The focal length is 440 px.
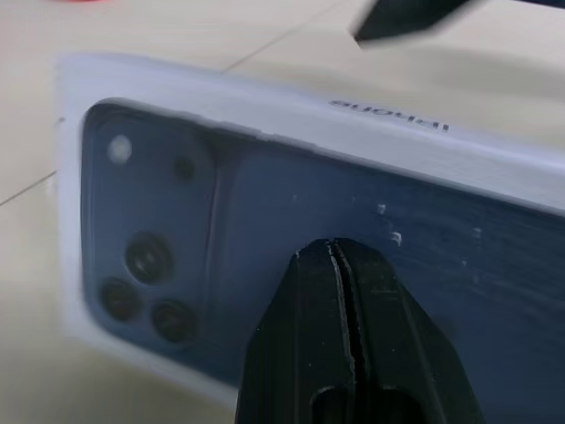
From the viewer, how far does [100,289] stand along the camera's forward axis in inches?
4.96

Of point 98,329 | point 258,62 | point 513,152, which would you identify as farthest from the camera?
point 258,62

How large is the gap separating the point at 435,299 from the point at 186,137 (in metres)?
0.069

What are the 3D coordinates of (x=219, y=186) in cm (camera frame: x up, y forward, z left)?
(0.6, 10.5, 1.5)

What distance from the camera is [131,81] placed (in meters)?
0.107

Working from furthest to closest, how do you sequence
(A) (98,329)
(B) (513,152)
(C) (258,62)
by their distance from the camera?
(C) (258,62), (A) (98,329), (B) (513,152)

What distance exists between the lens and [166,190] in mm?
110

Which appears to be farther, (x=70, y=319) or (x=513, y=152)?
(x=70, y=319)

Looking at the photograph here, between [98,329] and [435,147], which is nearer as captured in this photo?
[435,147]

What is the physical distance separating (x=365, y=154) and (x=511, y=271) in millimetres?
39

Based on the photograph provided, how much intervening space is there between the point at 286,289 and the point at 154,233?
5.2 centimetres

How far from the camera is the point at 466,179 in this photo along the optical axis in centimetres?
8.9

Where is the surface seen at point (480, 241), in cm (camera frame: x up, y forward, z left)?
(-0.6, 9.0, -4.2)

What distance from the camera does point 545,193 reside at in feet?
0.277

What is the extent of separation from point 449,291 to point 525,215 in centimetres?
2.3

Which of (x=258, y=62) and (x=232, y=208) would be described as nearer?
(x=232, y=208)

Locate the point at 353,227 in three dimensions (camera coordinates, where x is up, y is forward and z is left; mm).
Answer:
(-4, 98, -16)

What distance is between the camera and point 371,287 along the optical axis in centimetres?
7.3

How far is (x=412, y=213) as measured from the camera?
0.093 metres

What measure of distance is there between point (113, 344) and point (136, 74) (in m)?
0.078

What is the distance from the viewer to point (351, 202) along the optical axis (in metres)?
0.097

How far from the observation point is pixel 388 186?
94 millimetres

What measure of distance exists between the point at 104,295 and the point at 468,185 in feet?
0.331
